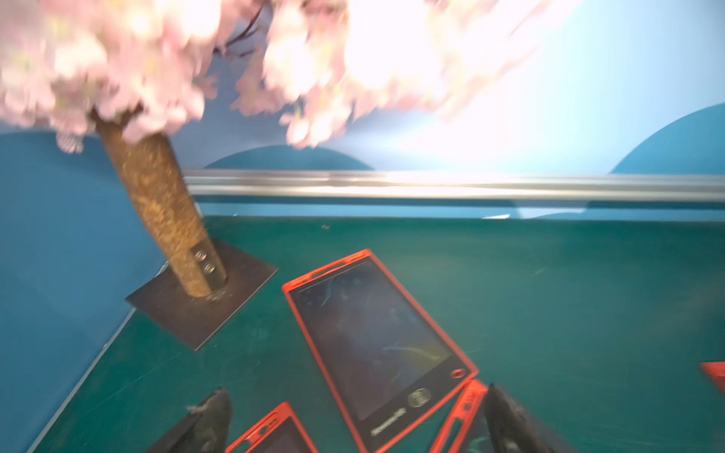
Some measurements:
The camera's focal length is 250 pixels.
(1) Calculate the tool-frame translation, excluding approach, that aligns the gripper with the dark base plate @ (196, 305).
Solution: Left: 20.6 centimetres and down: 12.3 centimetres.
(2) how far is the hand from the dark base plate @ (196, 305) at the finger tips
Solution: 30.8 centimetres.
